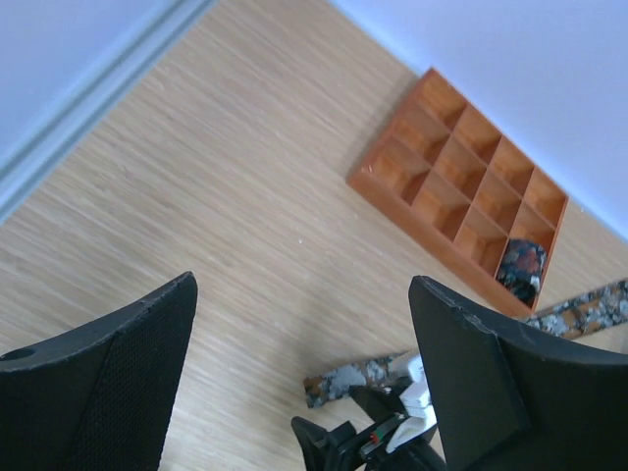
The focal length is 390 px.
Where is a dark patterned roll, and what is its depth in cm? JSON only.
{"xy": [524, 259], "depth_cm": 56.0}
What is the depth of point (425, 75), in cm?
63.0
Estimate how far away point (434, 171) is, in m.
0.576
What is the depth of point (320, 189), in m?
0.542
